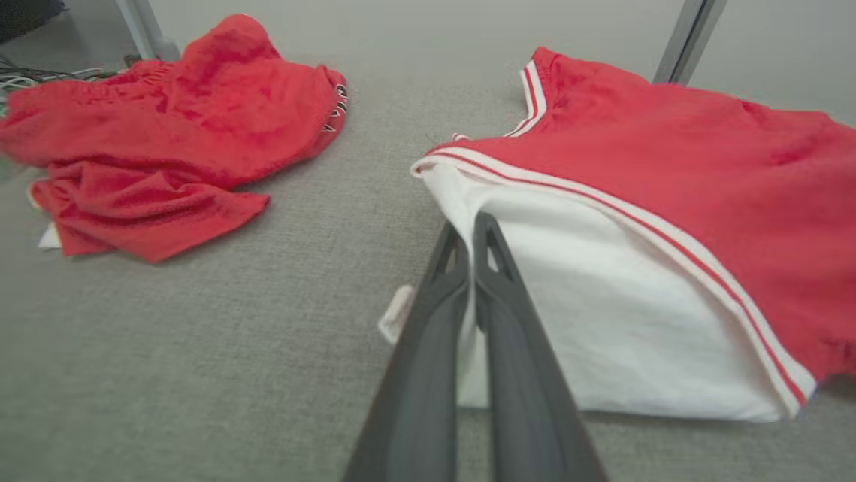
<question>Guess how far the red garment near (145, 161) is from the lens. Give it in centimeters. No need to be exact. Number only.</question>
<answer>18</answer>
